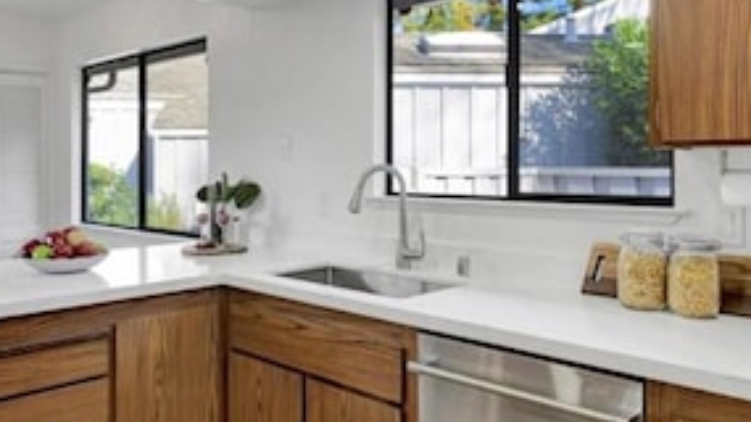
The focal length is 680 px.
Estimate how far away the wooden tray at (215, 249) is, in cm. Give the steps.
Edge pixels: (183, 248), (248, 248)
Actual size ≈ 31.4 cm
Apparent size = 248 - 183 = 65 px
Distance from the camera = focal length · actual size / apparent size = 680 · 31.4 / 65 = 328.5 cm
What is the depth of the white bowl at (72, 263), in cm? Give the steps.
Edge pixels: (29, 265), (105, 257)
Actual size ≈ 27.5 cm
Apparent size = √((105 - 29)² + (265 - 257)²) = 76 px
Distance from the camera = focal length · actual size / apparent size = 680 · 27.5 / 76 = 246.1 cm
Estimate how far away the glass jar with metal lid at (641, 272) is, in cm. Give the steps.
Edge pixels: (642, 232), (640, 310)
Actual size ≈ 22.4 cm
Apparent size = √((642 - 640)² + (310 - 232)²) = 78 px
Distance from the camera = focal length · actual size / apparent size = 680 · 22.4 / 78 = 195.3 cm
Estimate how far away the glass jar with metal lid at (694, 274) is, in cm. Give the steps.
Edge pixels: (694, 239), (695, 318)
Actual size ≈ 21.7 cm
Apparent size = √((695 - 694)² + (318 - 239)²) = 79 px
Distance from the camera = focal length · actual size / apparent size = 680 · 21.7 / 79 = 186.8 cm
